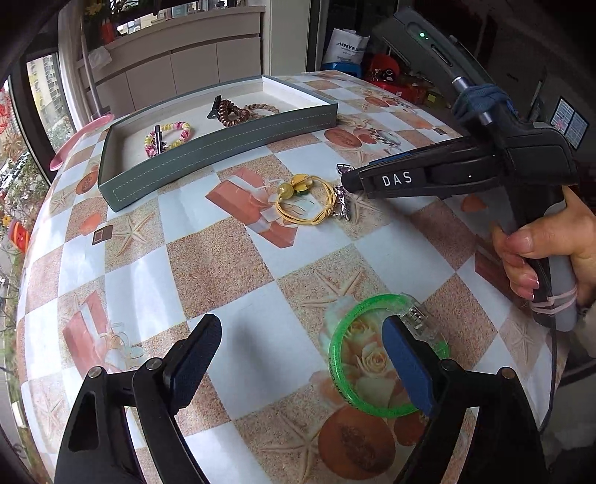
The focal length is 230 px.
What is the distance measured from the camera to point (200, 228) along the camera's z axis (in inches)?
6.60

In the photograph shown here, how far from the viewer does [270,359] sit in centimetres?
12.0

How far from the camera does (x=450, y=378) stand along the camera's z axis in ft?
0.190

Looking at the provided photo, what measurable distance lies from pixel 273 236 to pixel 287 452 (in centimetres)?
14.2

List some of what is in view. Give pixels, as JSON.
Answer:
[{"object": "green bangle", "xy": [343, 335]}]

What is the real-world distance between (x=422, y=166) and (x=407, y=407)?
0.129 meters

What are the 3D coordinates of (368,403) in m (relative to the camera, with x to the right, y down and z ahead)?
(0.038, 0.084, 0.106)

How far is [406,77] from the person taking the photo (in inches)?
71.17

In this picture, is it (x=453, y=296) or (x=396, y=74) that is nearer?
(x=453, y=296)

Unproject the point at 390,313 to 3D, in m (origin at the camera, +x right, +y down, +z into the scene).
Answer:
(0.058, 0.038, 0.136)

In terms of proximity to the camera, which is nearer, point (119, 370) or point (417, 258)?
point (119, 370)

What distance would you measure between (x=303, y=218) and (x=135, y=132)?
0.339 metres

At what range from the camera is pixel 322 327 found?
0.132 metres

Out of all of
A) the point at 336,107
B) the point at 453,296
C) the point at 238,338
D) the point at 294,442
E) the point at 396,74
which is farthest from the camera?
the point at 396,74

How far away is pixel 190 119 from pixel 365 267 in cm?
32.3

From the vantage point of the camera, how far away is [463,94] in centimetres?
6.0

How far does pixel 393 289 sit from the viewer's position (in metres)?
0.148

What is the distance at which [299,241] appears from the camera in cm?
16.5
